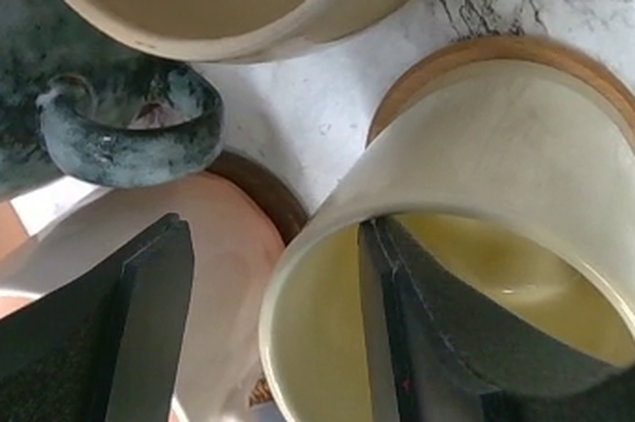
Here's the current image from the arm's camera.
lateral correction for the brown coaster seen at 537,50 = right
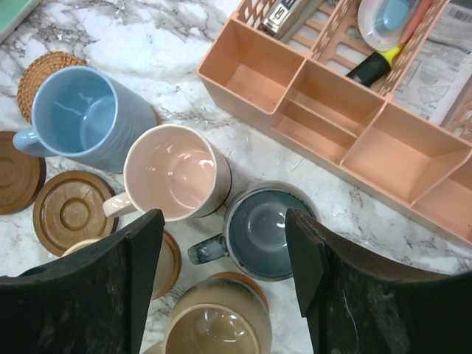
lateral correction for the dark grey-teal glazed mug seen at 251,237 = right
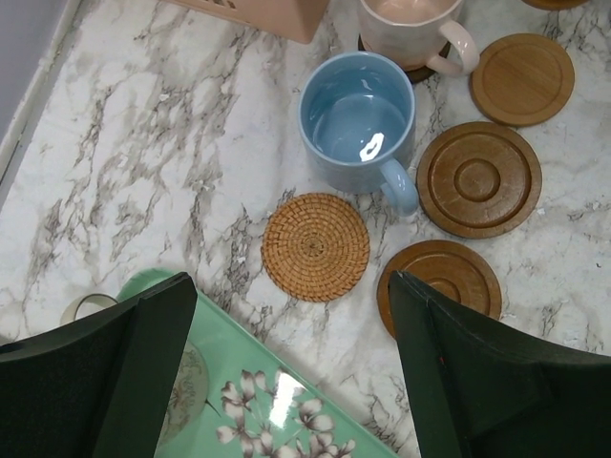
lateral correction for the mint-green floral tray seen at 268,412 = left
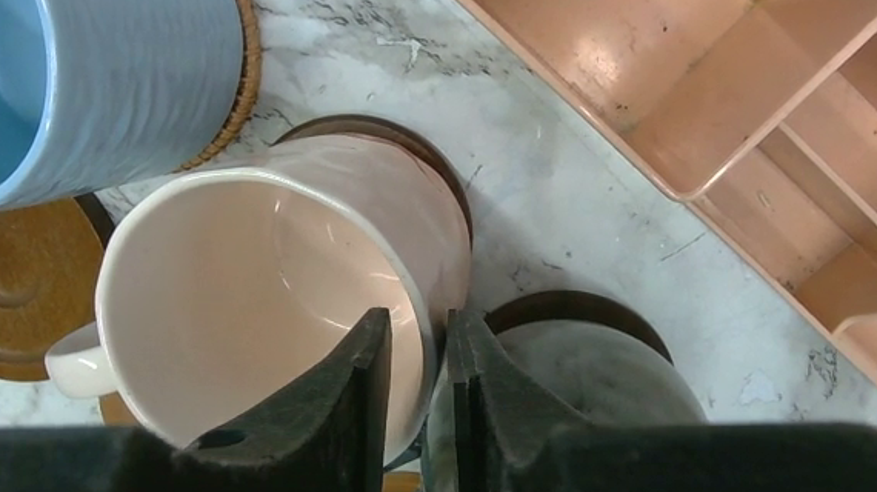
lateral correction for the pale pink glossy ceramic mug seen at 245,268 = left
